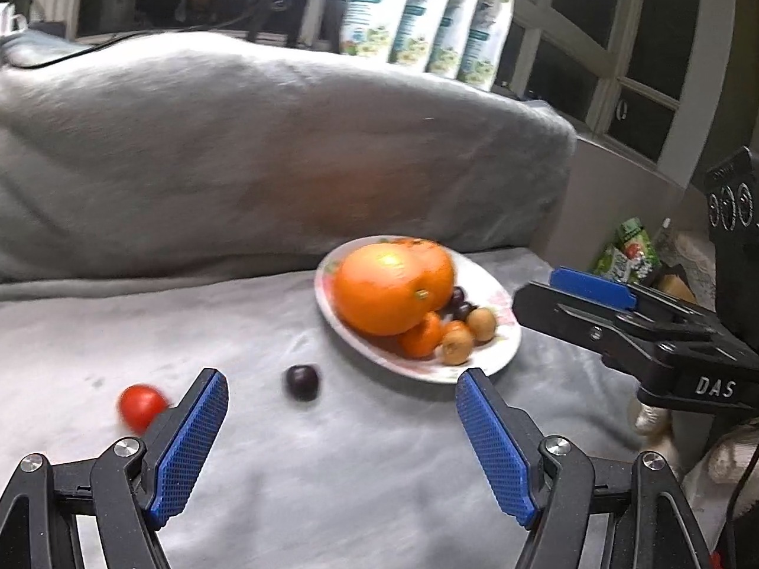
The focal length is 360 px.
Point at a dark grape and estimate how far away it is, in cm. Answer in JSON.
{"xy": [302, 381], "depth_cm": 22.8}
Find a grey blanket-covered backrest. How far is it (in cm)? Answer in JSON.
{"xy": [208, 149], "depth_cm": 23.3}
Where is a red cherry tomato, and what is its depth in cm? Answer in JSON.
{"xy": [141, 406], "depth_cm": 17.7}
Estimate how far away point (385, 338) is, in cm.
26.8
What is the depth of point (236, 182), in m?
0.257
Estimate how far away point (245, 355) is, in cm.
25.2
